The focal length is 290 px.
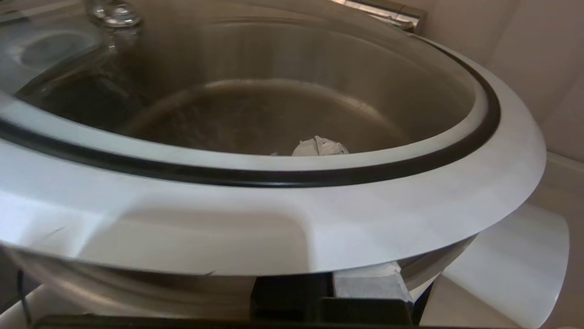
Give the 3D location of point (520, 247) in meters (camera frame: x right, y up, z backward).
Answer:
(0.116, -0.042, -0.148)

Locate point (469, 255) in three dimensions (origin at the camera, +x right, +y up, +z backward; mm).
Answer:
(91, -46, -151)

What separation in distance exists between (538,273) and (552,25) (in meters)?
0.227

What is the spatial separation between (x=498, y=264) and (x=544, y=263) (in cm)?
2.1

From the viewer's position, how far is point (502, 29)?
0.882ft

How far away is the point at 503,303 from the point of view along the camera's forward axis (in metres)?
0.143

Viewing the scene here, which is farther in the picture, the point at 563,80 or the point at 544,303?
the point at 563,80

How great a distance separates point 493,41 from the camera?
0.277 meters

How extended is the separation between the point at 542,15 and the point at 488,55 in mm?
47

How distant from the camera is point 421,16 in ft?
0.930

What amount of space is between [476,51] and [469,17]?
0.033m

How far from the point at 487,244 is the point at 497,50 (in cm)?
22.1

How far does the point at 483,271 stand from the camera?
5.79 inches

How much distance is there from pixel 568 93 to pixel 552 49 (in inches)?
1.93

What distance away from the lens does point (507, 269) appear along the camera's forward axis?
145 millimetres

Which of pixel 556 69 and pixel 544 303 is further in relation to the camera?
pixel 556 69

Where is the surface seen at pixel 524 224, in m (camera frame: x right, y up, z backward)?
(0.124, -0.032, -0.155)

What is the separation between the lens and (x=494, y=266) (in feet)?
0.480

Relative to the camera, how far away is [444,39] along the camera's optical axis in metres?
0.296

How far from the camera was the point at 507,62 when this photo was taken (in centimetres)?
28.1
